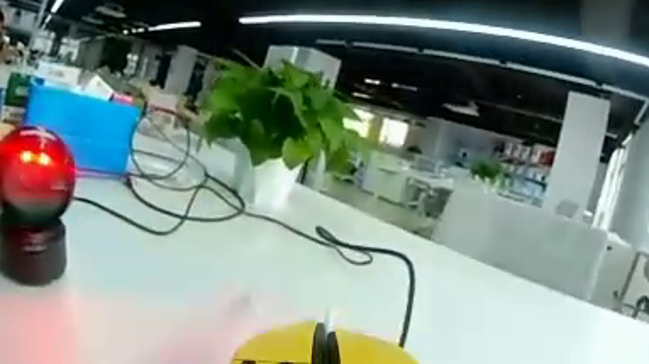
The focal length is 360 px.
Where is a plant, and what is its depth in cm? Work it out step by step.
Location: (285, 117)
Edges: (207, 114), (353, 114)
Span in the image = 353 - 207 = 146 px
True span: about 29.7 cm
Distance from the camera = focal length * true span / span in the image = 360 * 29.7 / 146 = 73.2 cm
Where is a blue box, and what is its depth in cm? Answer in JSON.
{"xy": [94, 126], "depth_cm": 52.1}
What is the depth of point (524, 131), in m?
4.791
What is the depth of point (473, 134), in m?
4.952
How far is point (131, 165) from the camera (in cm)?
68.8
